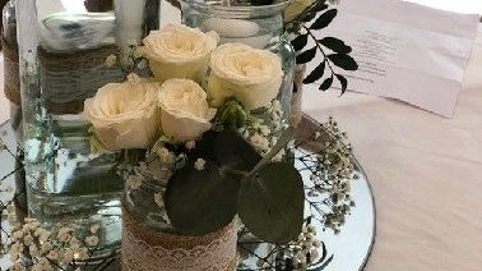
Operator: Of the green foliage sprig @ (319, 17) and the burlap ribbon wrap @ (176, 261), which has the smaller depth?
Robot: the burlap ribbon wrap
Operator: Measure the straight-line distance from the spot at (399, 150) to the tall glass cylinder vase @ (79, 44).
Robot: 12.5 inches
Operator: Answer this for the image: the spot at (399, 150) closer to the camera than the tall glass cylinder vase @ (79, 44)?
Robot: no
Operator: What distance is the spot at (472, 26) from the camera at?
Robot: 43.4 inches
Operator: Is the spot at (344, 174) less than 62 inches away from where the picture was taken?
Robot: yes
